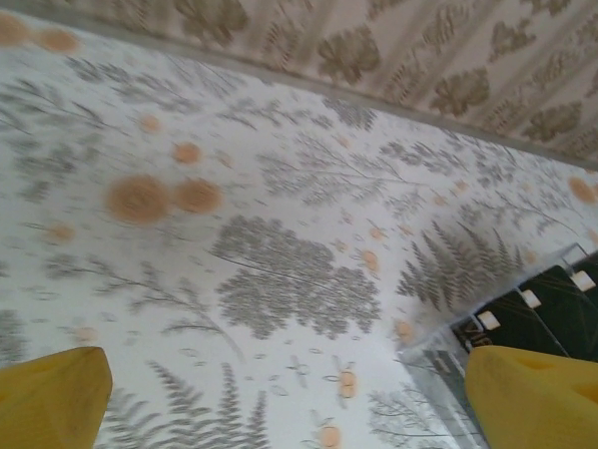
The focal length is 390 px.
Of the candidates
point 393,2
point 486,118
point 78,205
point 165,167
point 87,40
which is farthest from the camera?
point 486,118

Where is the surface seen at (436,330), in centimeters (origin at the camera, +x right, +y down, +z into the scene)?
(10.6, 8.2, 30.4)

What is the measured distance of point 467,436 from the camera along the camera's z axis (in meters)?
0.271

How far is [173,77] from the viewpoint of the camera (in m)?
0.332

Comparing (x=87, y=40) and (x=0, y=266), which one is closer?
(x=0, y=266)

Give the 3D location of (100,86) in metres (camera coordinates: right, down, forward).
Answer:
(-0.156, -0.109, 0.302)

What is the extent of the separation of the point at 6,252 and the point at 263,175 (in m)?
0.178

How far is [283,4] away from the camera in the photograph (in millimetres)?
347

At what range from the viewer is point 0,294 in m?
0.214

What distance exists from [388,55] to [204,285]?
29.6cm

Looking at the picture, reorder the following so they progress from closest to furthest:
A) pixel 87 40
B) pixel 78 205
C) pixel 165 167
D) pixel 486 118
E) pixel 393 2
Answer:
pixel 78 205 → pixel 165 167 → pixel 87 40 → pixel 393 2 → pixel 486 118

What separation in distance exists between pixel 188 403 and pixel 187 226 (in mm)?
114

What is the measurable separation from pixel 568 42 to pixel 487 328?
313mm

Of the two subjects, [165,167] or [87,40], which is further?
[87,40]

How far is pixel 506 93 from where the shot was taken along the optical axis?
0.441 meters

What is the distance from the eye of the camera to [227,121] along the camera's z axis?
0.330 meters

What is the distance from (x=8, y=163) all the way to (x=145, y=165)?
0.276 ft

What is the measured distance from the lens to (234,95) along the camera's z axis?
347 millimetres

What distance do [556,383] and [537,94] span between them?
0.468 meters

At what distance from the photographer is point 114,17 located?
35.1cm

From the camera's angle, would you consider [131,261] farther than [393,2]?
No

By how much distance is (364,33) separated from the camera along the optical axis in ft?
1.224

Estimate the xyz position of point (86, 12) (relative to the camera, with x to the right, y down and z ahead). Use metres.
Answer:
(-0.191, -0.190, 0.342)
